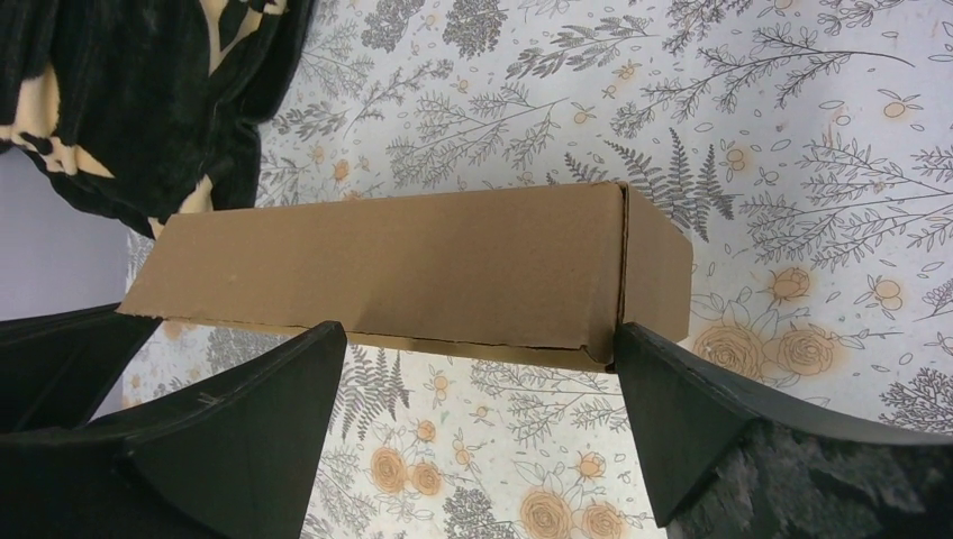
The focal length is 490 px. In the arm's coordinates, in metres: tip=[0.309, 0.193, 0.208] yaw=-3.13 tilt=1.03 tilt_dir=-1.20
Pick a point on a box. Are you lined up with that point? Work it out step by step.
Box: pixel (501, 274)
Where the gripper would land if lowered straight down: (478, 334)
Gap right in the picture ≈ 0.005 m
Gap up in the picture ≈ 0.019 m
Picture right, in the arm's axes = (cos(yaw), sin(yaw)) = (cos(-3.13), sin(-3.13)) = (-1.000, -0.012)
Picture up, in the arm's axes = (-sin(yaw), cos(yaw)) = (0.012, -1.000)
Move = gap right · picture right + gap up · picture up = 0.005 · (-1.000, -0.012) + 0.019 · (0.012, -1.000) = (-0.005, -0.019) m
Target = tip + move = (0.309, 0.193) + (-0.005, -0.019) = (0.304, 0.174) m
Length of the move = √((-0.005)² + (-0.019)²) = 0.01965 m
Lined up (within 0.02 m)? 0.01965 < 0.02, so yes
